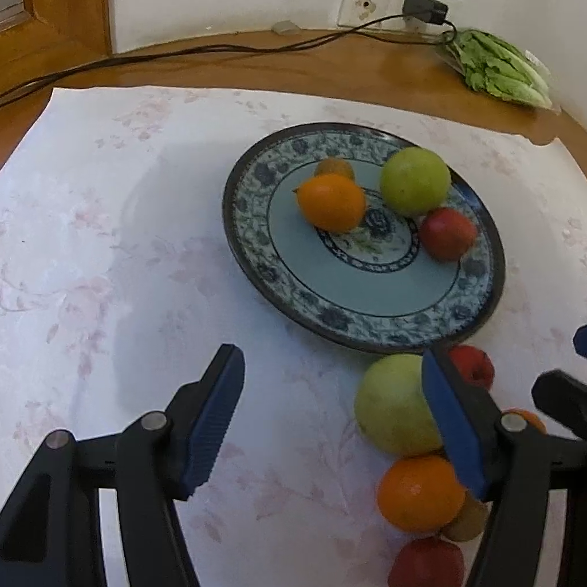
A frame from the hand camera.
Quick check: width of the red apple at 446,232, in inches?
1.3

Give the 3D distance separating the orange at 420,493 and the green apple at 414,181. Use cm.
16.2

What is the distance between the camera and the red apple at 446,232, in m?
0.193

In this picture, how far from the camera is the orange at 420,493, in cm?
10.7

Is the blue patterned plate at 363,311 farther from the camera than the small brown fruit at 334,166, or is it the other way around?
small brown fruit

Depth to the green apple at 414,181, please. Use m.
0.199

